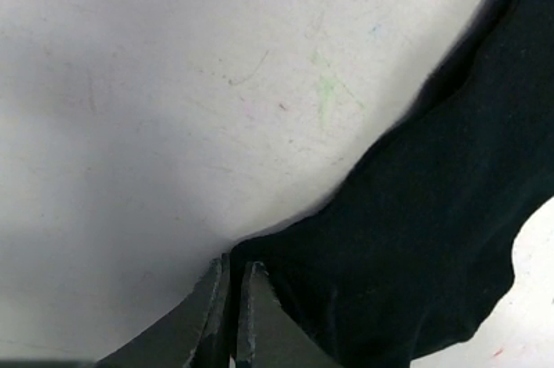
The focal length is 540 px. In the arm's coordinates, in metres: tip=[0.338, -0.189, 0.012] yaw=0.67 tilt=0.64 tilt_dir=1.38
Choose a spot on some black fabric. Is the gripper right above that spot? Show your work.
Black fabric: at (391, 274)
Going straight down, the gripper lands at: (231, 263)
Error right in the picture: about 0.055 m
Error up in the picture: about -0.017 m
Picture right, in the arm's axes = (cos(yaw), sin(yaw)) = (cos(0.67), sin(0.67)) = (0.784, 0.621)
Picture up, in the arm's axes = (-sin(yaw), cos(yaw)) = (-0.621, 0.784)
Move = error right * picture right + error up * picture up = 0.055 * (0.784, 0.621) + (-0.017) * (-0.621, 0.784) = (0.054, 0.021) m
Target = tip + move = (0.338, -0.189) + (0.054, 0.021) = (0.392, -0.168) m
Length of the move = sqrt(0.054^2 + 0.021^2) = 0.058 m
Lined up (within 0.02 m)? 0.058 >= 0.02, so no
